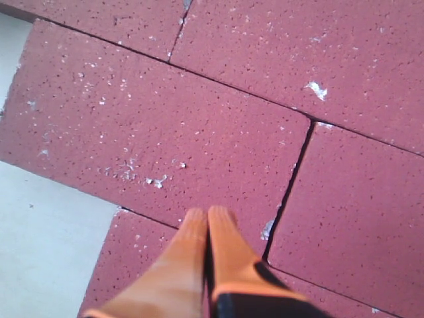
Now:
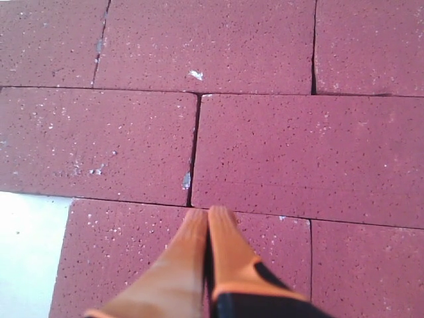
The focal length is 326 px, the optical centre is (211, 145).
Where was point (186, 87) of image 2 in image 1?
[299, 103]
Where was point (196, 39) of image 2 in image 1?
[332, 36]
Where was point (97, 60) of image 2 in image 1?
[182, 21]
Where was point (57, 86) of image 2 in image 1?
[119, 43]
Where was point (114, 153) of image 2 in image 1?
[183, 166]
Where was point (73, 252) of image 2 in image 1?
[110, 274]
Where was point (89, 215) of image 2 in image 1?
[137, 236]
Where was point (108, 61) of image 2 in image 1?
[199, 28]
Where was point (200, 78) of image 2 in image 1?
[321, 97]
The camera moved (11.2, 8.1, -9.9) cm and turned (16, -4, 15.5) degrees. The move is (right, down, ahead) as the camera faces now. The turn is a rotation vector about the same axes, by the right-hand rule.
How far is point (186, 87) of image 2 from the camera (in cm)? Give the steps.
In image 1: (299, 103)
Lens distortion: small
With the camera's turn undone = (299, 103) rotated by (-16, 4, -15.5) degrees = (321, 168)
Shift in x = 321 - 186 = 135 px
Pixels from centre = 321 - 211 = 110 px
Depth = (focal length · move right - pixels from centre · move ahead) / shift = (326 · 11.2 - 110 · (-9.9)) / 135 = (3651.2 - (-1089)) / 135 = 4740.2 / 135 = 35.1 cm
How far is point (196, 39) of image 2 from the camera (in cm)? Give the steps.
In image 1: (332, 36)
Lens distortion: small
With the camera's turn undone = (332, 36) rotated by (-16, 4, -15.5) degrees = (329, 99)
Shift in x = 329 - 196 = 133 px
Pixels from centre = 329 - 211 = 118 px
Depth = (focal length · move right - pixels from centre · move ahead) / shift = (326 · 11.2 - 118 · (-9.9)) / 133 = (3651.2 - (-1168.2)) / 133 = 4819.4 / 133 = 36.2 cm
